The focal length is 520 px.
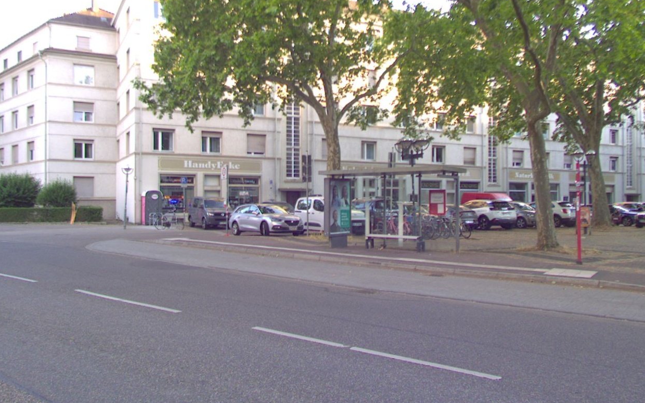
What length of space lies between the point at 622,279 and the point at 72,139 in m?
40.4

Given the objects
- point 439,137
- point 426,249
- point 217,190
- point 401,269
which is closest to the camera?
point 401,269

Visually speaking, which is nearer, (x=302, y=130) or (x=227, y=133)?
(x=227, y=133)

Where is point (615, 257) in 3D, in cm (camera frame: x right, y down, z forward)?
(771, 143, 1441)

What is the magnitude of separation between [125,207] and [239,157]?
9365 millimetres

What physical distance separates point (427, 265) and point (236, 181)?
3201 cm

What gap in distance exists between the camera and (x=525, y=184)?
54.3 meters

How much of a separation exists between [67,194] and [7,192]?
4410 millimetres

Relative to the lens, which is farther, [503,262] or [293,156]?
[293,156]

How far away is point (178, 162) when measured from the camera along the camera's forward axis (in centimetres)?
3614

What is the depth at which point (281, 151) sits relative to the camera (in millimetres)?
40310

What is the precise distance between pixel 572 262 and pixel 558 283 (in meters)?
2.30

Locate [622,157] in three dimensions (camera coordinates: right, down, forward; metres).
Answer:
(33.84, -4.92, 61.69)

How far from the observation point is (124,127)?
38.2 metres

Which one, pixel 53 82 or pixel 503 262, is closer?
pixel 503 262

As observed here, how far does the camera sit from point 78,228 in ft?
105

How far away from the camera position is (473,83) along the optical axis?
24.4 metres

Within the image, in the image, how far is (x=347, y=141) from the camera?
43.3 metres

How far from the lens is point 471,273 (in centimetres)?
1239

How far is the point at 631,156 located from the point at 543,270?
6021cm

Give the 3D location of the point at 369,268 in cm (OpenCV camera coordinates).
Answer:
(118, 169, 1370)

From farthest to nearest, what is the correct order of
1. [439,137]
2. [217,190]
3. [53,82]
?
1. [439,137]
2. [53,82]
3. [217,190]

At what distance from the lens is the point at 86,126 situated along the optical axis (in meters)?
41.3
